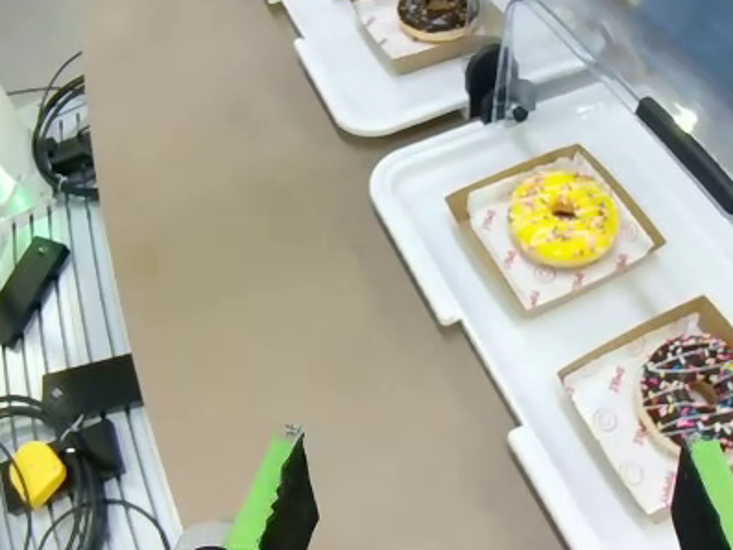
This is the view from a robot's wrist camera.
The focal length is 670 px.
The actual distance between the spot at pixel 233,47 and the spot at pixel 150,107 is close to 4.9 inches.
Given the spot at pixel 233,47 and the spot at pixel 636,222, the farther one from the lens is the spot at pixel 233,47.
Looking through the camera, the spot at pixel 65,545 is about 23.4 inches away.
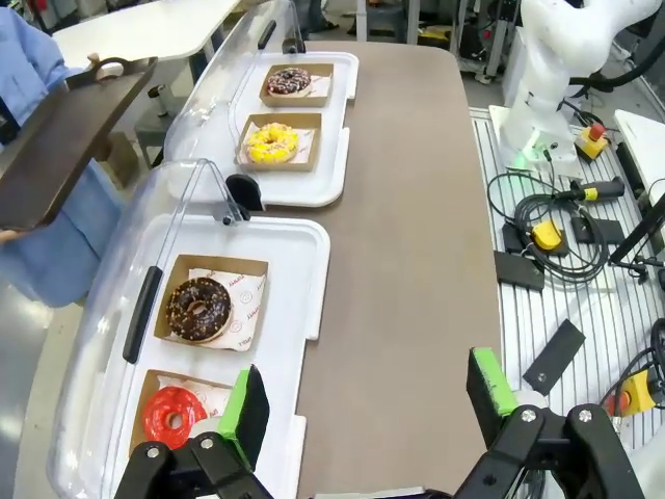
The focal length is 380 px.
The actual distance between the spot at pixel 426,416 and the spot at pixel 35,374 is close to 69.7 inches.
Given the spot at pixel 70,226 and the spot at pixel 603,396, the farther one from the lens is the spot at pixel 70,226.
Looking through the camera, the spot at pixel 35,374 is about 51.3 inches away.
